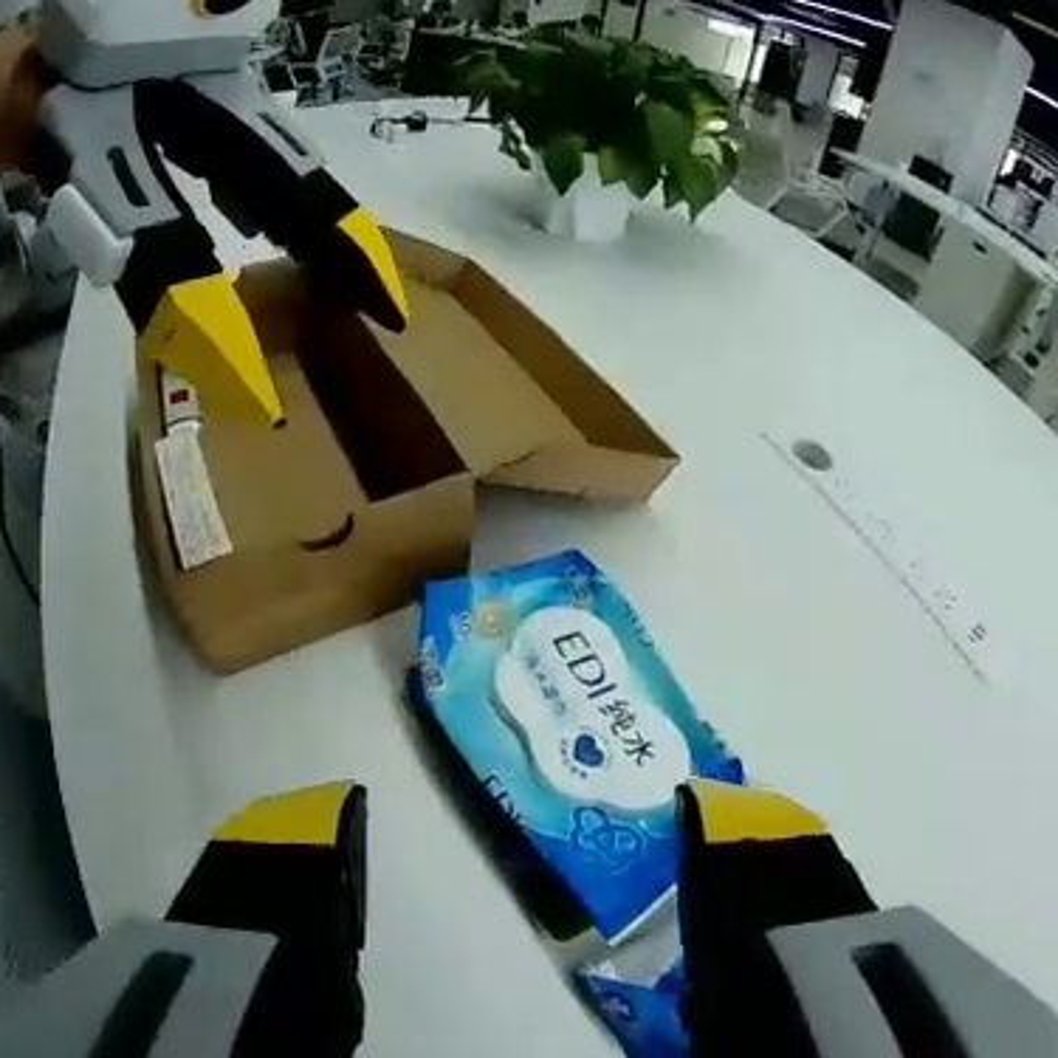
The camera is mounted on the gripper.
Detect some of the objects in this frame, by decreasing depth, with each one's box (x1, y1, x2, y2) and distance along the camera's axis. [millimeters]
office chair: [358, 17, 415, 90], 4404 mm
office chair: [880, 195, 940, 260], 3228 mm
green potted plant: [457, 23, 739, 240], 559 mm
brown cardboard box: [133, 231, 677, 671], 365 mm
blue wet wipes pack: [412, 550, 742, 940], 266 mm

